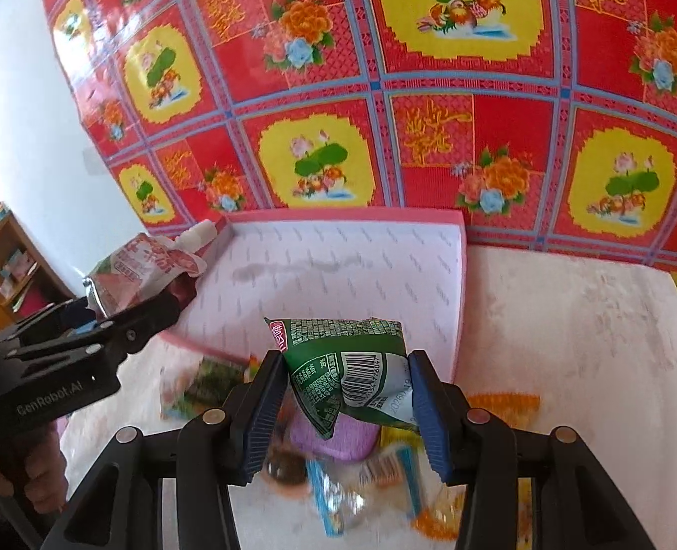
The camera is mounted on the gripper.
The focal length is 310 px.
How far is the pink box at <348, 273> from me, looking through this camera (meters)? About 0.283m
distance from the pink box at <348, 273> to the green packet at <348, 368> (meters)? About 0.186m
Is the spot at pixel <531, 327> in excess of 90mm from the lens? Yes
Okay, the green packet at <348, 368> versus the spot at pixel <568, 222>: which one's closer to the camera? The green packet at <348, 368>
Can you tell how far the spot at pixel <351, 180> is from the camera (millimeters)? About 279mm
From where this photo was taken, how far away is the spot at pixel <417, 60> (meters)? About 0.177m
